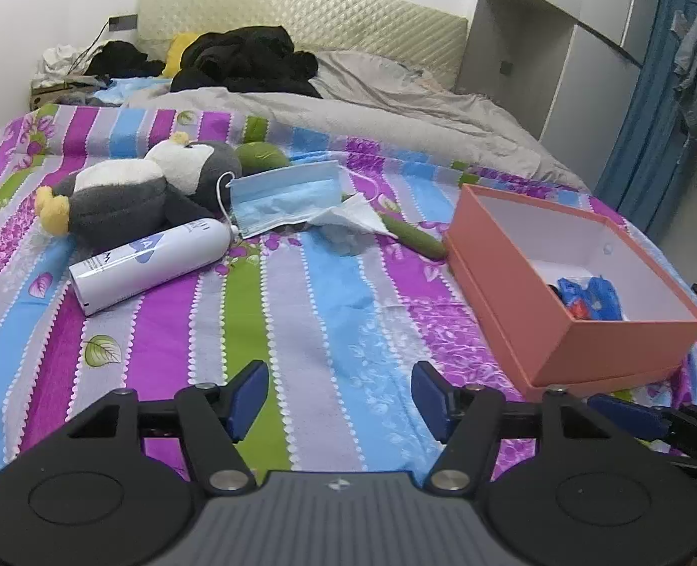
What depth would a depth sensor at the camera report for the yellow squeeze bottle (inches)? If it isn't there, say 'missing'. missing
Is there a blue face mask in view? Yes
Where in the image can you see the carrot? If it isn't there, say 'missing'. missing
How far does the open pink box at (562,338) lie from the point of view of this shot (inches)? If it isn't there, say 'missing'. About 12.0 in
